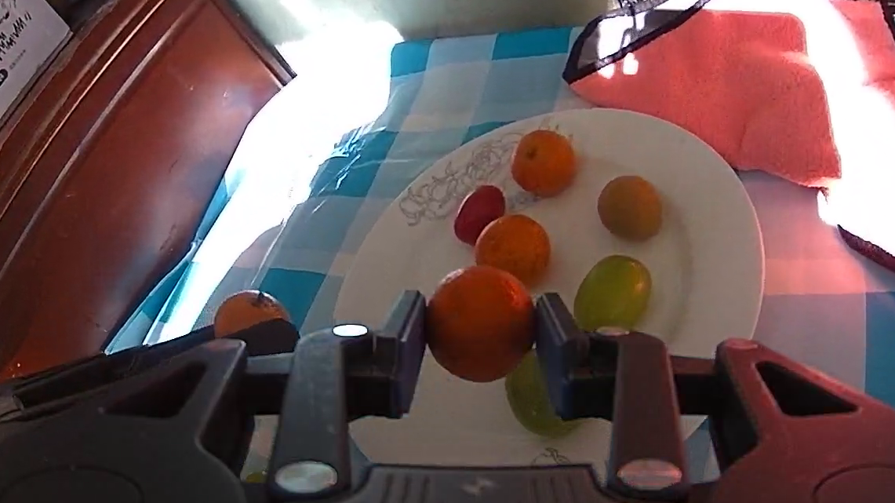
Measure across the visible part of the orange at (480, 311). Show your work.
Physical size ~ 2.8 cm
Endpoints: (480, 265), (480, 382)
Size in the image = 382 - 265 = 117 px
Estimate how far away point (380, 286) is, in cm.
29.3
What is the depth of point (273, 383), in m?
0.086
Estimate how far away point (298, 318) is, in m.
0.320
